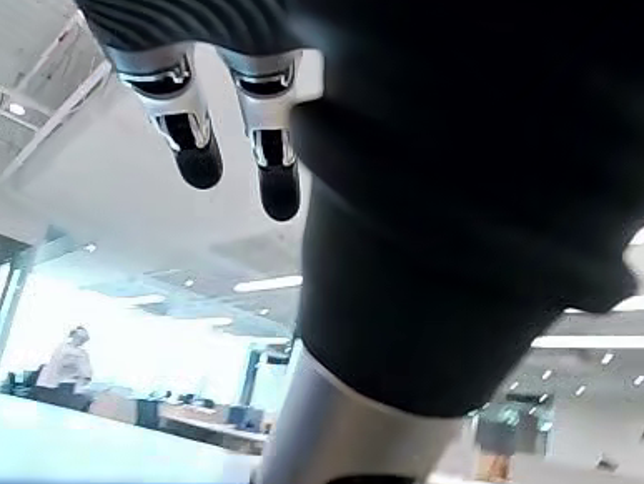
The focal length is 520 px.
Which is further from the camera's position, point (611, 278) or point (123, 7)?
point (123, 7)

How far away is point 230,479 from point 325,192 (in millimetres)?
122

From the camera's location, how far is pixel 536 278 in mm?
63

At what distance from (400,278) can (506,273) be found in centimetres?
1.2

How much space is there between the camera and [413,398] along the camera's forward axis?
0.072 meters

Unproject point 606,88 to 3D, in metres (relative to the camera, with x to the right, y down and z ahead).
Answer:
(0.027, -0.014, 0.054)

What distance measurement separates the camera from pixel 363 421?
7.4 centimetres

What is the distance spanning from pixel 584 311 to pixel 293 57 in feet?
0.254

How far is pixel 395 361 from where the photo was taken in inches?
2.70

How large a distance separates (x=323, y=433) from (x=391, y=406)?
11 millimetres

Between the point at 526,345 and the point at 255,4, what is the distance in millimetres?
71

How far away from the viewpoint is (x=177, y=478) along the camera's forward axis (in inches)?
5.46

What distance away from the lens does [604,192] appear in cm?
5.9

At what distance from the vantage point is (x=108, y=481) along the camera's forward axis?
0.122 meters

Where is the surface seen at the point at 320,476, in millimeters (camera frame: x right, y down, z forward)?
(0, 35, 75)

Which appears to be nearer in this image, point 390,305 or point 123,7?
point 390,305

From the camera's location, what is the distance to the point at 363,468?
7.5 centimetres

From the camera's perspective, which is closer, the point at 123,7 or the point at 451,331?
the point at 451,331

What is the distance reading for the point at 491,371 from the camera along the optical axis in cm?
7.2

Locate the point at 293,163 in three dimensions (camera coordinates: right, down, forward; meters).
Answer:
(-0.009, -0.025, 0.178)
